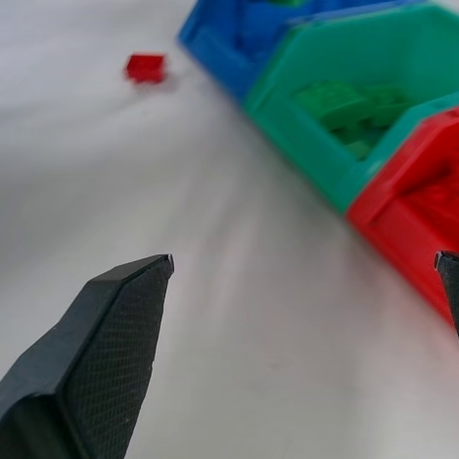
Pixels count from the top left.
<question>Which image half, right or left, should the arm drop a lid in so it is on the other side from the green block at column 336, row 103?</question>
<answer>Left</answer>
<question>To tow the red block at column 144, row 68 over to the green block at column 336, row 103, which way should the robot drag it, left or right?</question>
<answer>Right</answer>
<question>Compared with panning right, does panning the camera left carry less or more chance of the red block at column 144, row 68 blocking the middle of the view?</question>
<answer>More</answer>
